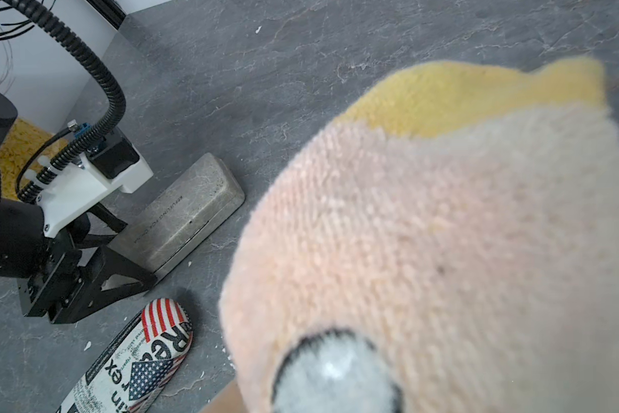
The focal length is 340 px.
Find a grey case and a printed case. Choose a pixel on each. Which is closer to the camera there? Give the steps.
Grey case: at (187, 212), depth ≈ 34.3 cm
Printed case: at (122, 384), depth ≈ 29.2 cm
Compare the depths: 29.2 < 34.3
Closer: printed case
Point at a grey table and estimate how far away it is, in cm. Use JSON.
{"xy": [520, 1], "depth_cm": 31.6}
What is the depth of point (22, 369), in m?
0.410
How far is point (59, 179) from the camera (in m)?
0.276
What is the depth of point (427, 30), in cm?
35.2
